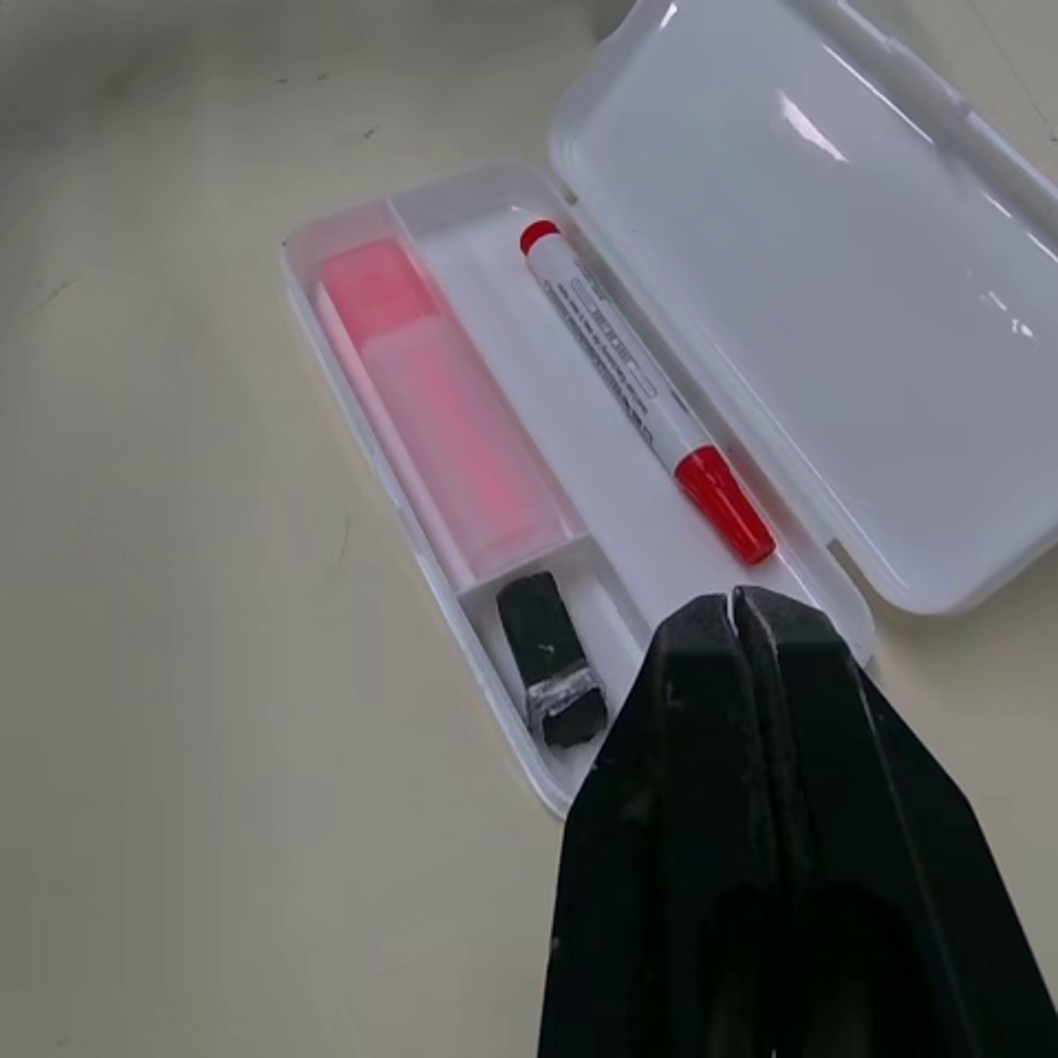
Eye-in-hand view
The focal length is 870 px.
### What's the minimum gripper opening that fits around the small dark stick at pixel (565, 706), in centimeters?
1.5 centimeters

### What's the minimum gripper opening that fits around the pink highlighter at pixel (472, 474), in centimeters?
3.4 centimeters

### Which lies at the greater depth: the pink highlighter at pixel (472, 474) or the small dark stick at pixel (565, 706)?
The pink highlighter

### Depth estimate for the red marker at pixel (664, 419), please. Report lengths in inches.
9.1 inches

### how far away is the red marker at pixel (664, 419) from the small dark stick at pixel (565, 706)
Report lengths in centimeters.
8.3 centimeters

